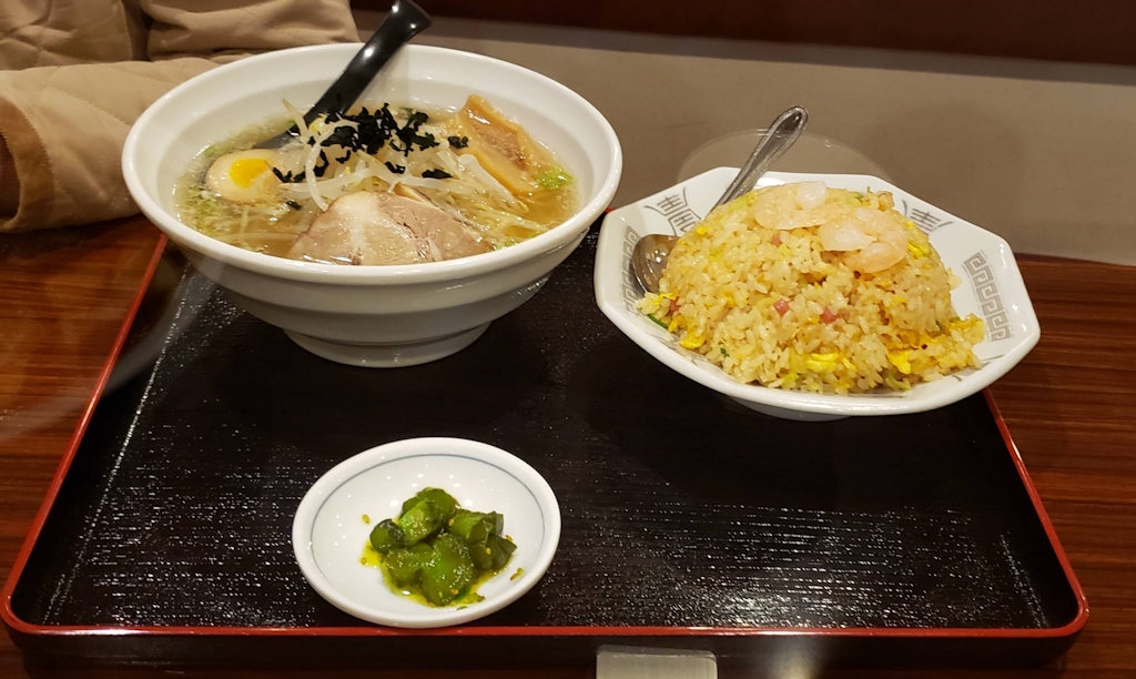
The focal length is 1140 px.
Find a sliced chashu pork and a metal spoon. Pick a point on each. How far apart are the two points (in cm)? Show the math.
Sliced chashu pork: at (384, 232), depth ≈ 45.8 cm
Metal spoon: at (741, 183), depth ≈ 56.5 cm
Difference across the image ≈ 16.3 cm
Depth difference = 56.5 − 45.8 = 10.7 cm
Total distance = √(difference across the image² + depth difference²) = √(16.3² + 10.7²) = 19.5 cm
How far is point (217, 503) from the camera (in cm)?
42.7
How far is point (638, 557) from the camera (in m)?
0.420
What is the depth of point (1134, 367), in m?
0.528
